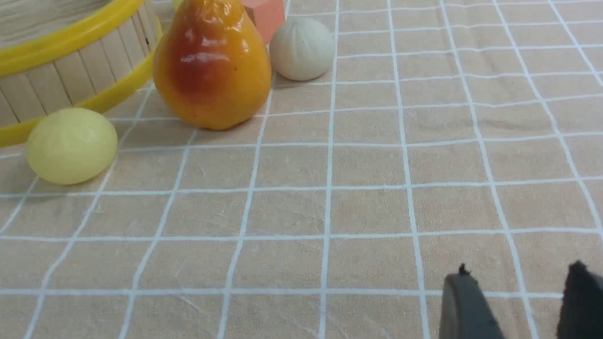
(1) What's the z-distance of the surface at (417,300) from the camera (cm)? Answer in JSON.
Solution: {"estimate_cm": 25.1}
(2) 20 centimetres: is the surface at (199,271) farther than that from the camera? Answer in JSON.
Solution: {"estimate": true}
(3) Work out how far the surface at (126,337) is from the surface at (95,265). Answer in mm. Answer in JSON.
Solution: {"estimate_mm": 55}
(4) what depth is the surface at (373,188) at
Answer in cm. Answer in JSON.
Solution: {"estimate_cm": 31.3}
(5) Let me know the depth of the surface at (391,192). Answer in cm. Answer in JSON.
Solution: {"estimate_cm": 30.9}
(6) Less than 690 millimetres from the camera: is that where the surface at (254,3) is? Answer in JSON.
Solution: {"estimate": true}
